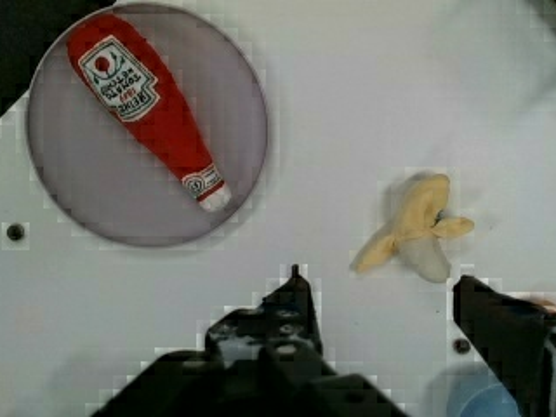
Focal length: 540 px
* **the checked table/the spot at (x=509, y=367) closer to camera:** can't see any checked table
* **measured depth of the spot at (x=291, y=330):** 0.121 m
